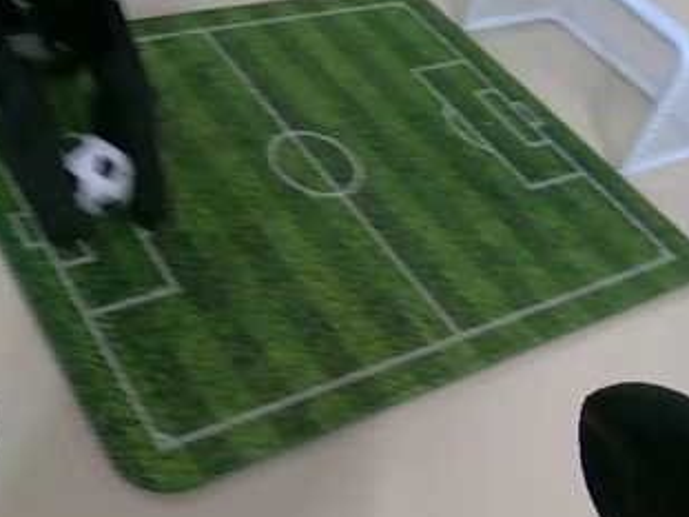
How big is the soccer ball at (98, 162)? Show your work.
True size ≈ 2.2 cm
Endpoints: (90, 136), (112, 206)
Size in pixels = √((112 - 90)² + (206 - 136)²) = 73 px
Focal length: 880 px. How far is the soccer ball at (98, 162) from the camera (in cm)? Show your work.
Distance from the camera = focal length × true size / size in pixels = 880 × 2.2 / 73 = 26.5 cm
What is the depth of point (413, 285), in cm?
29.5
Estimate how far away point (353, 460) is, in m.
0.25
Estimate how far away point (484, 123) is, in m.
0.37
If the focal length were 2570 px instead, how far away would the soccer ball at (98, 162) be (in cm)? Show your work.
Distance from the camera = focal length × true size / size in pixels = 2570 × 2.2 / 73 = 77.5 cm
